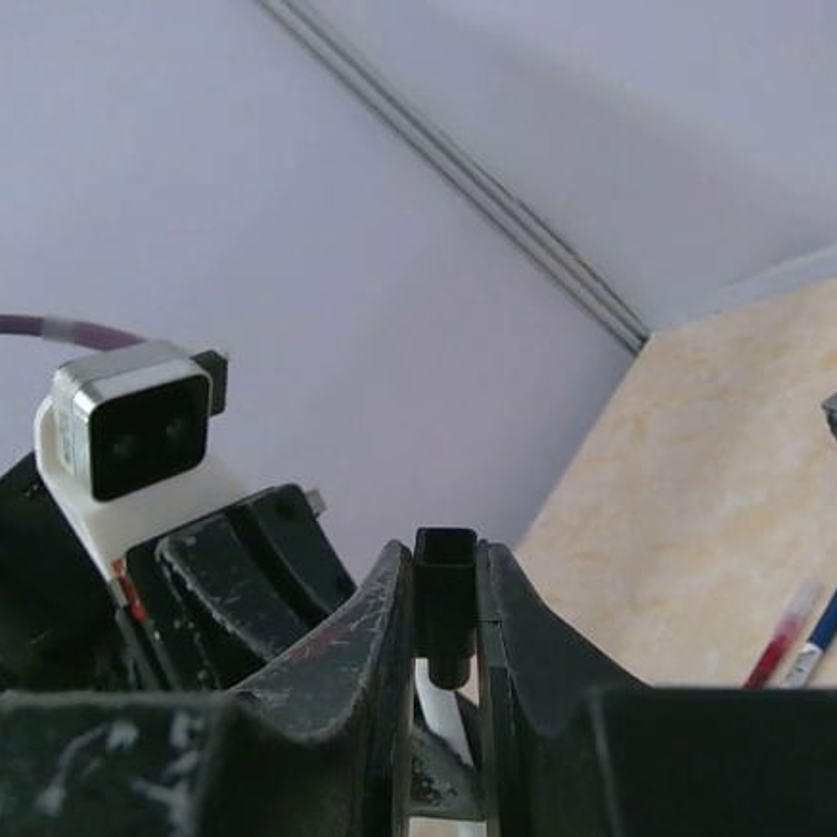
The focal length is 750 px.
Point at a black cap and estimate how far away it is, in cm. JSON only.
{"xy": [447, 613], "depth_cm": 13.9}
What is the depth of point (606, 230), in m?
0.891
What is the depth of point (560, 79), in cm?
74.1
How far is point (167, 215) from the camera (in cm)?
79.7
